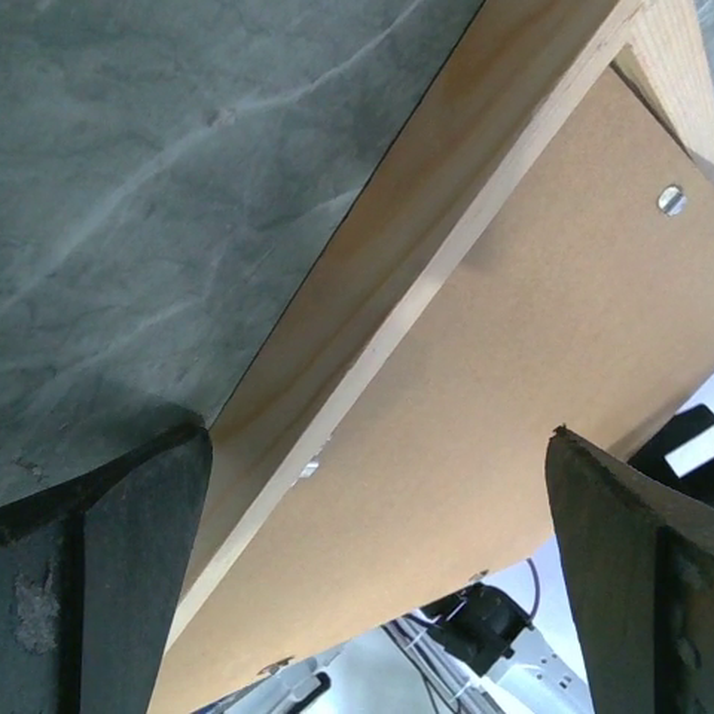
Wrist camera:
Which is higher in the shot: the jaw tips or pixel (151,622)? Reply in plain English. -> In the shot, the jaw tips appear higher than pixel (151,622).
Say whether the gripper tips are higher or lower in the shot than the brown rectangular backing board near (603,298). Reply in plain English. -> In the shot, the gripper tips appear lower than the brown rectangular backing board near (603,298).
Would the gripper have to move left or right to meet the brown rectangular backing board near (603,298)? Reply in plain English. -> The side of the gripper that the brown rectangular backing board near (603,298) is on is the right.
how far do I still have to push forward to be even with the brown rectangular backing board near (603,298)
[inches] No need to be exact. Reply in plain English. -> Along the tool axis, the brown rectangular backing board near (603,298) sits beyond the tool tip by 3 inches.
